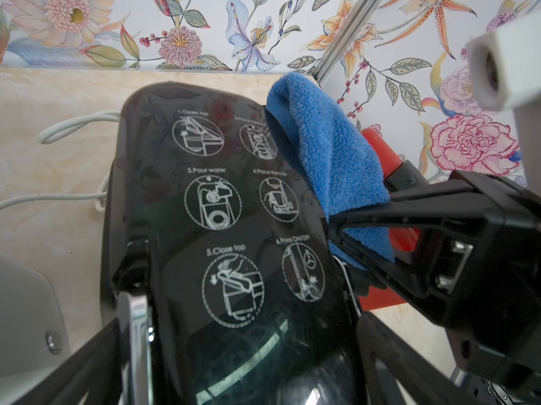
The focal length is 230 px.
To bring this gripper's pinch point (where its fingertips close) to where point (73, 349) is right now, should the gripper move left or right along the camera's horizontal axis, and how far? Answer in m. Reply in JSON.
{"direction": "left", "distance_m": 0.191}

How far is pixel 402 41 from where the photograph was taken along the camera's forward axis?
59.8 centimetres

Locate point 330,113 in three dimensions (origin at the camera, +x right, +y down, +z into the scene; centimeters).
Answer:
(3.8, -5.4, 15.0)

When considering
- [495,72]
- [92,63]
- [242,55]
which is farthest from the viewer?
[242,55]

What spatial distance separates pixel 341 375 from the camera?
83mm

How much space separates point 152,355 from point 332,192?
0.396 ft

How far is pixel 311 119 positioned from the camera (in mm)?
140

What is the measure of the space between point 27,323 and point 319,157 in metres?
0.231

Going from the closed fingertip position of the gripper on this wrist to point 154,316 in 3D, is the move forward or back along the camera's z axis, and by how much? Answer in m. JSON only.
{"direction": "back", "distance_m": 0.028}

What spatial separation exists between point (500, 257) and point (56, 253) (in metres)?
0.369

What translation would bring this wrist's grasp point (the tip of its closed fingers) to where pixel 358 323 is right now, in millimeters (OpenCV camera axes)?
(47, -1, 6)

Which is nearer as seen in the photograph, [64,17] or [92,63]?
[64,17]

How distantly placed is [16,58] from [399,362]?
1.856 feet

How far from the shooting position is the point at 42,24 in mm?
298

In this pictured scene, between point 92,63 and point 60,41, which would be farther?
point 92,63

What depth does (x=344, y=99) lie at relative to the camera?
2.430ft

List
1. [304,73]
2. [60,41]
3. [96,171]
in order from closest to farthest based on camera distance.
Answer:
[96,171] → [60,41] → [304,73]

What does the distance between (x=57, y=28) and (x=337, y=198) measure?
47.6 cm

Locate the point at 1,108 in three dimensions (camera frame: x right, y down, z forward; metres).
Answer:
(-0.365, -0.120, 0.267)

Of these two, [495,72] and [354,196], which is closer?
[495,72]

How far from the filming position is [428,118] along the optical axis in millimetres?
601

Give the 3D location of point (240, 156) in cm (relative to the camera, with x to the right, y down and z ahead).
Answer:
(-1.6, -2.2, 11.5)

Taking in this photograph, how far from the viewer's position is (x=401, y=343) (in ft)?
0.274

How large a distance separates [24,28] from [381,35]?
75.0 cm

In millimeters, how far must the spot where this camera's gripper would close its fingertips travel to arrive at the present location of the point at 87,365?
55

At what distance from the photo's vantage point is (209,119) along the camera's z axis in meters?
0.119

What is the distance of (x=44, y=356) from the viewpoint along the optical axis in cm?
15.6
